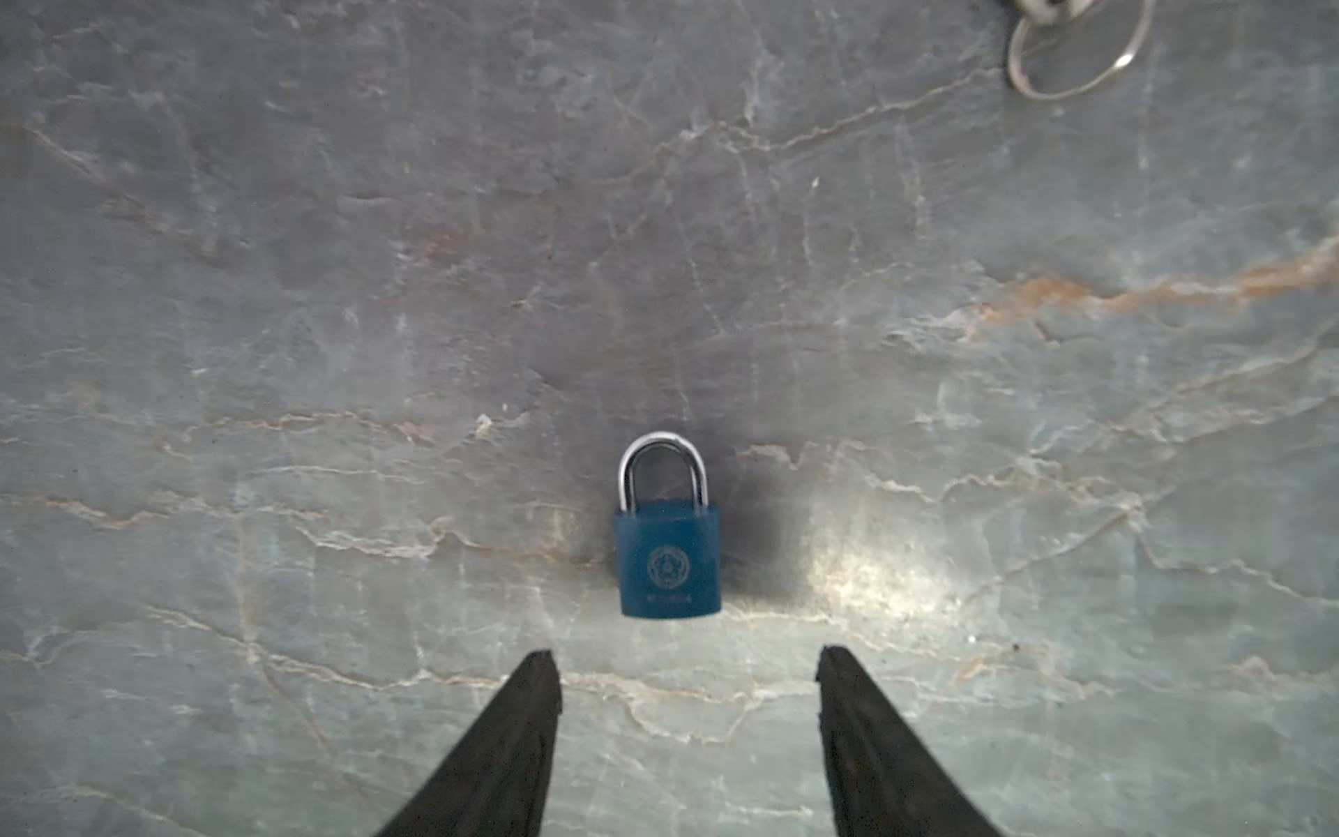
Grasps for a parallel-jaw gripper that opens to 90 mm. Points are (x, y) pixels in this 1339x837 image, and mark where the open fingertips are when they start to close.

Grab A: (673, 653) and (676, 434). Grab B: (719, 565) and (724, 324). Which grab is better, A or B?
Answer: A

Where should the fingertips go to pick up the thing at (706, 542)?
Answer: [[577, 550], [764, 545]]

